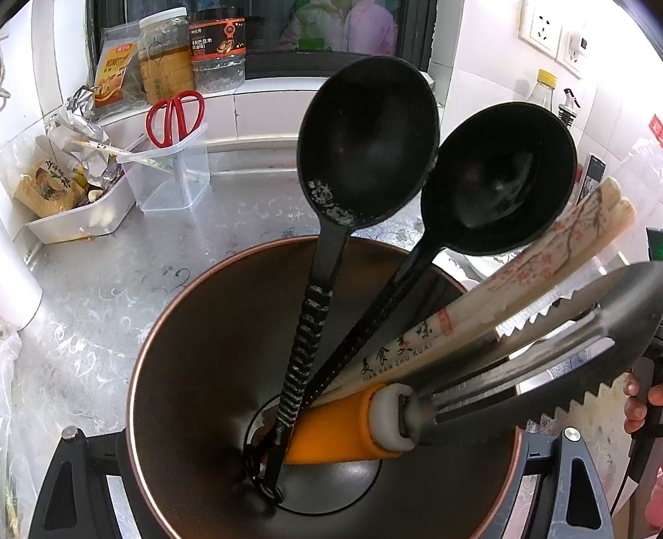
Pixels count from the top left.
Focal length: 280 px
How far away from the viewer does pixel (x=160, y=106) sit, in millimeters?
282 millimeters
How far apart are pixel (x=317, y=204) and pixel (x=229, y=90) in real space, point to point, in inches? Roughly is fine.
14 inches
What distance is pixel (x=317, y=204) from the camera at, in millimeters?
73 millimeters
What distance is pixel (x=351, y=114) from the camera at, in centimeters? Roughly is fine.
7 centimeters
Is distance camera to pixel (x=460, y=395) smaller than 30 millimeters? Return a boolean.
False
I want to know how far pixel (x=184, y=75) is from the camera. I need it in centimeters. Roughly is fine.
28 centimeters
